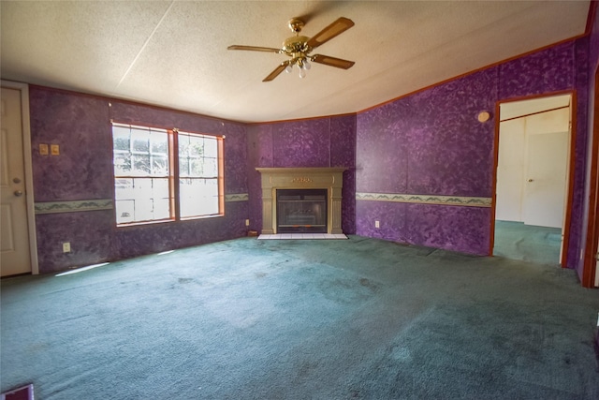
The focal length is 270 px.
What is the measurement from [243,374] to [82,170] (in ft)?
11.5

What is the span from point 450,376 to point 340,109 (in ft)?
14.3

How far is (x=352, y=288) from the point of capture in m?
2.70

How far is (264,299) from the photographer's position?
248 centimetres

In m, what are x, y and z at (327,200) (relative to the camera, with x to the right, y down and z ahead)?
(0.54, 0.00, 5.37)

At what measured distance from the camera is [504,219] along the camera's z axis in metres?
6.64

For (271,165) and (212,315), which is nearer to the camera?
(212,315)

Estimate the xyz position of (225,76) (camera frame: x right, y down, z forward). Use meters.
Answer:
(-0.89, -1.48, 3.26)

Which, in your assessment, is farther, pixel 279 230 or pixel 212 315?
pixel 279 230

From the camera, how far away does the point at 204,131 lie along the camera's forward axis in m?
4.82

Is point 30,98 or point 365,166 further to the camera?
point 365,166

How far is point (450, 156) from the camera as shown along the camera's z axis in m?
4.07

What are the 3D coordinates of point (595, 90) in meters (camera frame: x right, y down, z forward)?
(2.92, -1.08, 2.69)

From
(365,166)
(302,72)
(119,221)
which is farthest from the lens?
(365,166)

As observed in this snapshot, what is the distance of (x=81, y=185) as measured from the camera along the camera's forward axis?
3.56 m

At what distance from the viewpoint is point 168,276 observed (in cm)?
310

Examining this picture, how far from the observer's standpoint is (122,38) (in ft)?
7.78

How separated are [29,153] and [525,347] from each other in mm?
5033

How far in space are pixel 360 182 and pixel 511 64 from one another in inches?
107

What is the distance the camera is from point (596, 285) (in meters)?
2.64

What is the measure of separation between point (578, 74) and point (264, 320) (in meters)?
4.31

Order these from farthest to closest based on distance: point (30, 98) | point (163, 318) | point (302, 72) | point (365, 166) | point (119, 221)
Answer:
point (365, 166) > point (119, 221) > point (30, 98) > point (302, 72) > point (163, 318)

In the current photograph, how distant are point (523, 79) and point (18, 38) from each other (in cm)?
531
